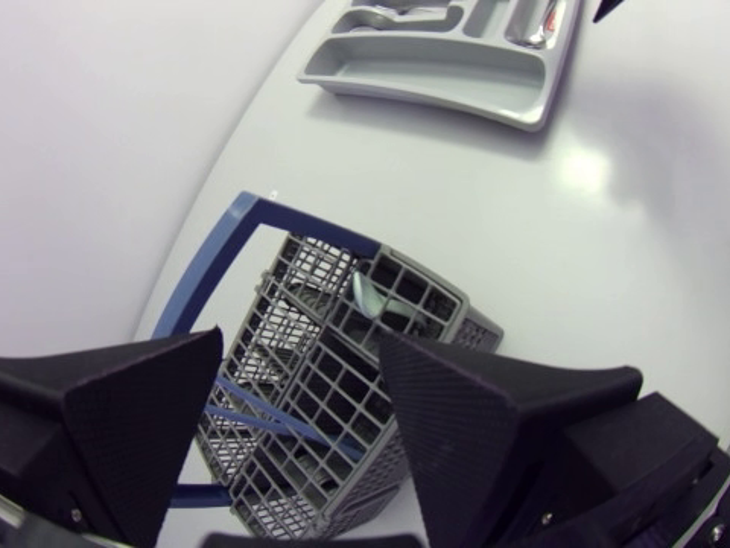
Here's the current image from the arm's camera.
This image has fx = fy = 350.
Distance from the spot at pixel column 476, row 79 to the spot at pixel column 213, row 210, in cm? Around 49.5 centimetres.
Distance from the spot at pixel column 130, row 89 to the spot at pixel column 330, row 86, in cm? Around 40.4 centimetres.
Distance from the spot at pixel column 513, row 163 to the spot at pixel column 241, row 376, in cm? Around 29.6 centimetres.
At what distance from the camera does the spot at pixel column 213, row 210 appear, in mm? Around 586 millimetres.
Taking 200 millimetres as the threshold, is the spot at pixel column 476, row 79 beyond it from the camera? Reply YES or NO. YES.
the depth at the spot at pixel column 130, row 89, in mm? Around 465 millimetres.
